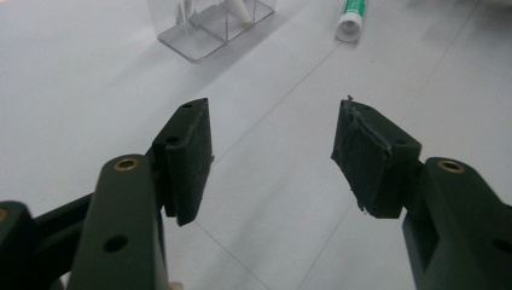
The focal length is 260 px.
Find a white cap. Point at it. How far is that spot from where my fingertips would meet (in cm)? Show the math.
Where the fingertips would meet: pixel (267, 133), depth ≈ 10.8 cm
White cap: pixel (350, 21), depth ≈ 25.8 cm
Ahead = object depth − fingertip depth = 25.8 − 10.8 = 15.0 cm
Right of the fingertips ≈ 8.9 cm
Down from the fingertips ≈ -11.8 cm
Distance = √(ahead² + right² + down²) = √(15.0² + 8.9² + (-11.8)²) = 21.1 cm
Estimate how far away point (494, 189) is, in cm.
19.4
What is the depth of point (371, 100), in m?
0.234
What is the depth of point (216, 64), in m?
0.245
